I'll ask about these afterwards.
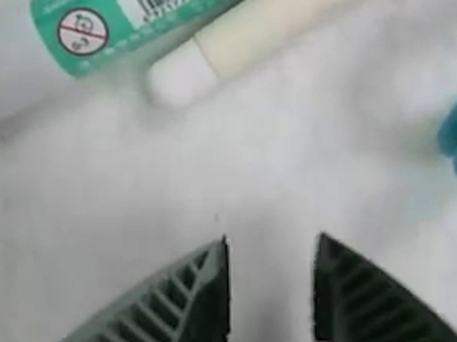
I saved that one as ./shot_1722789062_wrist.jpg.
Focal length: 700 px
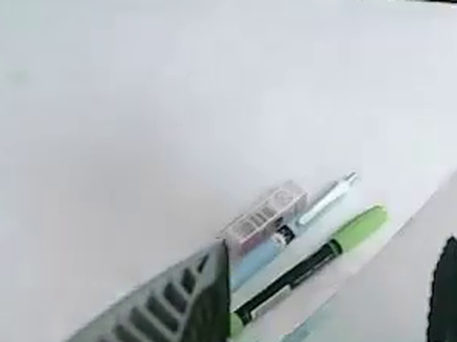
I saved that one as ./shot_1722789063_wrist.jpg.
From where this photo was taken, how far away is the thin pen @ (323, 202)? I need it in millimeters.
431
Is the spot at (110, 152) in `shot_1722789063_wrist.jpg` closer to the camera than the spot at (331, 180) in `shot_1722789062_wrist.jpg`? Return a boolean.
false
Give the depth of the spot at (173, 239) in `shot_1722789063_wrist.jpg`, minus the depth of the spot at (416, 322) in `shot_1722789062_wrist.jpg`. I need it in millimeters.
323
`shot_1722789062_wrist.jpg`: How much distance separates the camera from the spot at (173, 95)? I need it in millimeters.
147
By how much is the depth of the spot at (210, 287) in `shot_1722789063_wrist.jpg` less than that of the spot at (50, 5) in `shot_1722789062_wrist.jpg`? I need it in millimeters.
22
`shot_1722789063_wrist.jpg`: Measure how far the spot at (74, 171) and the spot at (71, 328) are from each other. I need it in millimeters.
114
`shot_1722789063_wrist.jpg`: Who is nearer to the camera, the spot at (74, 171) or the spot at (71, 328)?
spot at (71, 328)
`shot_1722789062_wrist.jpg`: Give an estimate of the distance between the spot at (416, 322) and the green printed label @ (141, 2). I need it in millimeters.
81
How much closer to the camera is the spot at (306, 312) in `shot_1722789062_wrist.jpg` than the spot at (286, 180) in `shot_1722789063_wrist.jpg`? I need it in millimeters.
313
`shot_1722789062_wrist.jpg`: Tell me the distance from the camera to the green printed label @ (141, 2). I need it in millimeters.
141
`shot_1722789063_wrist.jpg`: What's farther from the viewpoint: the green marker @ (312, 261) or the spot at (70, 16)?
spot at (70, 16)
